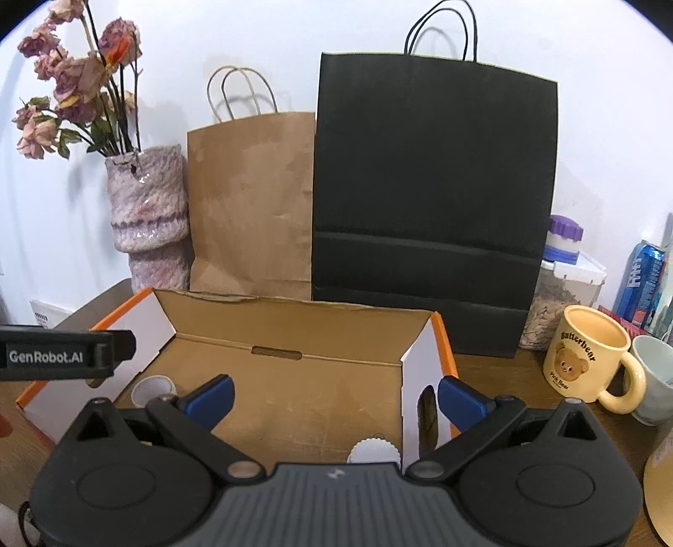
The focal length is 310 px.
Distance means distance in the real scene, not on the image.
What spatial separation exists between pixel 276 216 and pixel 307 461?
283 mm

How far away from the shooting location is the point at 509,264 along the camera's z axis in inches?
11.72

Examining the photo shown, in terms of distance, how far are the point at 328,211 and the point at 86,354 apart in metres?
0.26

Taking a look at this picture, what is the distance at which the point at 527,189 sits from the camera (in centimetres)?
25.9

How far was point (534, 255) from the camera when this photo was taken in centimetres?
28.6

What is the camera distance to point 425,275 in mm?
328

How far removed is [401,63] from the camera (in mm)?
237

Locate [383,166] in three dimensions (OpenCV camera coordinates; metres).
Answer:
(0.045, -0.136, 0.289)

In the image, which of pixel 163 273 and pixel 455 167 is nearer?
pixel 455 167

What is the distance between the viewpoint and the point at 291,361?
334mm

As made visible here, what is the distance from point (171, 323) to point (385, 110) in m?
0.35

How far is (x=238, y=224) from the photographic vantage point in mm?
391

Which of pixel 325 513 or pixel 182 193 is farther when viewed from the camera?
pixel 182 193

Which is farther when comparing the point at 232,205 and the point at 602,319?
the point at 232,205

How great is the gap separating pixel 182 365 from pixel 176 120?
1.297 feet

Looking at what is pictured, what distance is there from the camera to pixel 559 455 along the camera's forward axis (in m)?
0.05

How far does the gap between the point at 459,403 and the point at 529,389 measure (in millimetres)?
250

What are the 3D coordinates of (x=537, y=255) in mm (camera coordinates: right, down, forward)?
(214, -52, 285)

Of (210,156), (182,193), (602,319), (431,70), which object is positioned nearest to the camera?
(431,70)

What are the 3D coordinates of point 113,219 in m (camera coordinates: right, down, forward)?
(-0.331, -0.123, 0.361)

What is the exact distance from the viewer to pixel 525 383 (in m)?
0.30

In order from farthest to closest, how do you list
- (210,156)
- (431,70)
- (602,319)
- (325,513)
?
(210,156)
(602,319)
(431,70)
(325,513)

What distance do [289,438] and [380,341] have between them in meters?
0.14
